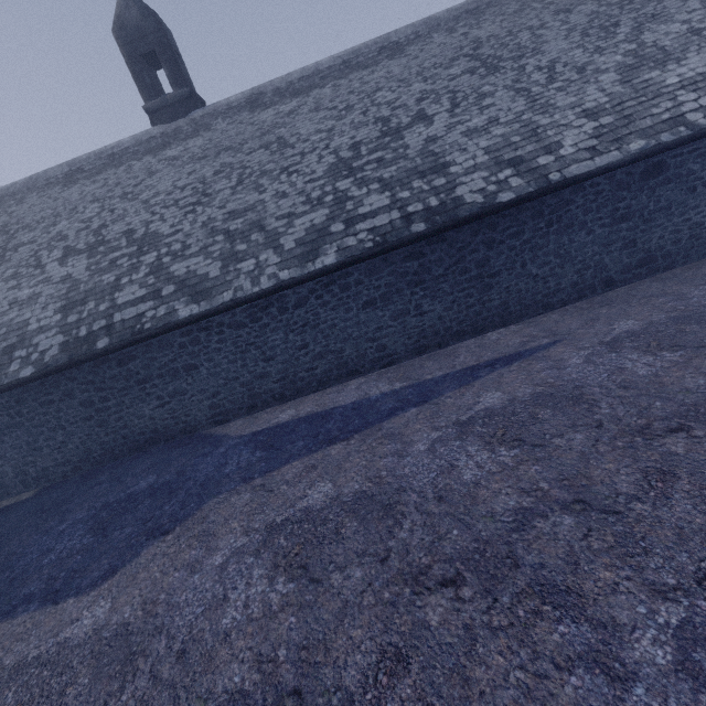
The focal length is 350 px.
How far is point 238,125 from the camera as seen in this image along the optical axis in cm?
1208

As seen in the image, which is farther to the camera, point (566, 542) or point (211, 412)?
point (211, 412)

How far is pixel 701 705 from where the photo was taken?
2.25 meters

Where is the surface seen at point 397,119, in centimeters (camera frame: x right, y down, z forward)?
(127, -664, 1004)

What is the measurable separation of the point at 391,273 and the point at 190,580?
22.4ft

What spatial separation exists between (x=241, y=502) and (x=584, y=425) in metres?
5.37

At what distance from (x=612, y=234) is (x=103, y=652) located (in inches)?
465

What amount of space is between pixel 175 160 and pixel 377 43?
7.99 meters

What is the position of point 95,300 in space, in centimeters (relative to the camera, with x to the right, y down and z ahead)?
(-669, -136, 917)

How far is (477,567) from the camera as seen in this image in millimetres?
3555

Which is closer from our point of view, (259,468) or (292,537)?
(292,537)

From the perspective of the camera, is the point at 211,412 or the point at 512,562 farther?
the point at 211,412

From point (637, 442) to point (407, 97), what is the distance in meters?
10.8

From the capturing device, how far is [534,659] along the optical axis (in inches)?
108

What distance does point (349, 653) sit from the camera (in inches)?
127

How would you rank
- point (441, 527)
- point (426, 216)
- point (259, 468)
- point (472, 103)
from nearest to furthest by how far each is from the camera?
point (441, 527) → point (259, 468) → point (426, 216) → point (472, 103)

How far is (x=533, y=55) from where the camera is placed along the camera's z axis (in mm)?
9953

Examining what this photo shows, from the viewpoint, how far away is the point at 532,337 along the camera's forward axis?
7875 millimetres

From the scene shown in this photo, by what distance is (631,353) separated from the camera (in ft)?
19.7

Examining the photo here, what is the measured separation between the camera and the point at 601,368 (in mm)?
5906

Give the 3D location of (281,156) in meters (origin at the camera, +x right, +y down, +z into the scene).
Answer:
(-2.13, -5.89, 10.55)

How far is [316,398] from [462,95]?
30.5ft

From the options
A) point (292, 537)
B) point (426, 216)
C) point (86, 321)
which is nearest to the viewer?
point (292, 537)
